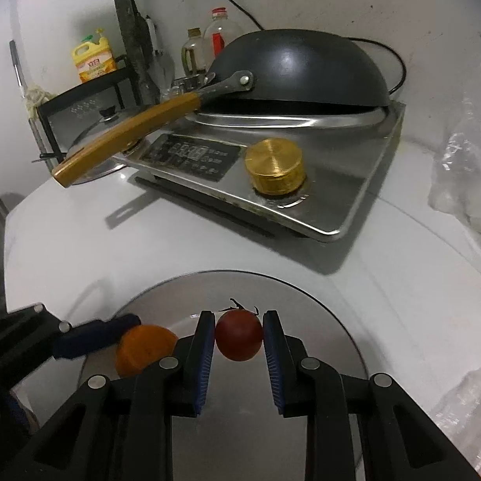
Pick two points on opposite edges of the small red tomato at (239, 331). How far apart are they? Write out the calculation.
Actual size ≈ 2.7 cm
Opposite edges: (227, 358), (249, 310)
Apparent size = √((249 - 227)² + (358 - 310)²) = 53 px
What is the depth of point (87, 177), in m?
0.390
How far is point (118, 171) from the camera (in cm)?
38.5
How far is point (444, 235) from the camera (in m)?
0.198
